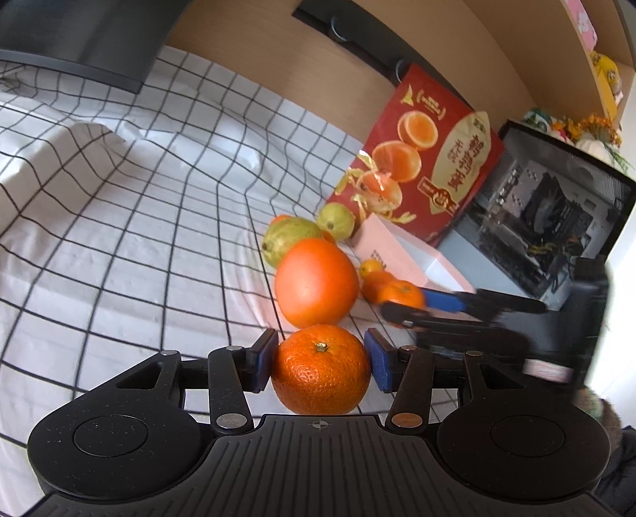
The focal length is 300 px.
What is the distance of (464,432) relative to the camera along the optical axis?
5.3 centimetres

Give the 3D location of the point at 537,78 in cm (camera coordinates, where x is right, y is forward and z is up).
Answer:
(55.1, 48.5, 46.5)

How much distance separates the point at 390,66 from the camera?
1.515 feet

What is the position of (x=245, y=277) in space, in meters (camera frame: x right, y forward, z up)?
(-0.068, 0.272, -0.013)

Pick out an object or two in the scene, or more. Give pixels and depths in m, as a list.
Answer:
- mandarin (320, 370): 0.113 m
- checked tablecloth (119, 239): 0.209 m

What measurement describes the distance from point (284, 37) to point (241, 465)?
0.552m

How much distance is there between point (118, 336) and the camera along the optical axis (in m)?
0.144

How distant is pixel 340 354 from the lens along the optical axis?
0.119 metres

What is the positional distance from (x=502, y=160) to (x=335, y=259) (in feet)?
1.804

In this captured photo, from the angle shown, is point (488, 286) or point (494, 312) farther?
point (488, 286)

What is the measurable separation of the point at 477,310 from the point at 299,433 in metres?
0.209

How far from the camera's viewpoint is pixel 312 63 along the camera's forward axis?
440 millimetres

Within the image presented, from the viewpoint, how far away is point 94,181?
0.782ft

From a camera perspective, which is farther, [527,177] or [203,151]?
[527,177]

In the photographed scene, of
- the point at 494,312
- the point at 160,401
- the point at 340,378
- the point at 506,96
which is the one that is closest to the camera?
the point at 160,401

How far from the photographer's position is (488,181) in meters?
0.579

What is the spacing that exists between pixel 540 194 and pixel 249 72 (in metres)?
0.593

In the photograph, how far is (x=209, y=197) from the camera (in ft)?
1.212
